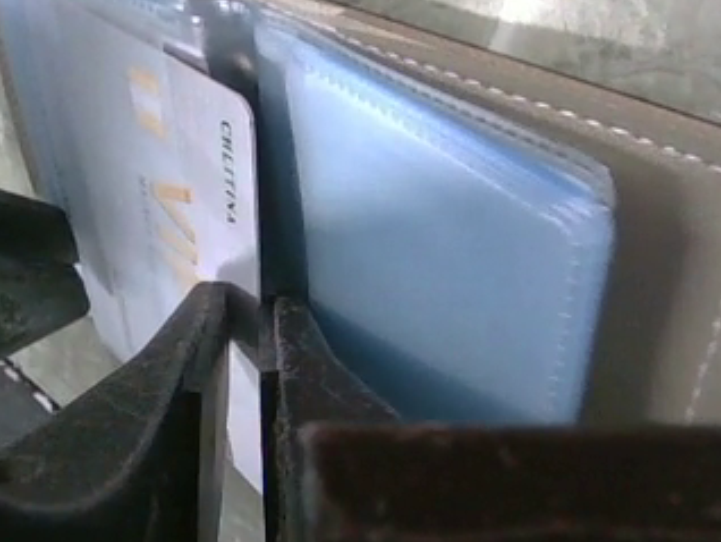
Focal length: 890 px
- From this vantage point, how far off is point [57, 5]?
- Its depth is about 14.7 cm.
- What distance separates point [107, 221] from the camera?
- Around 17.2 cm.
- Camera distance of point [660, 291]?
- Depth: 9.8 cm.
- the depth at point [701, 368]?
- Estimated at 9.9 cm.
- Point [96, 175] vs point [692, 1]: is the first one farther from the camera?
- yes
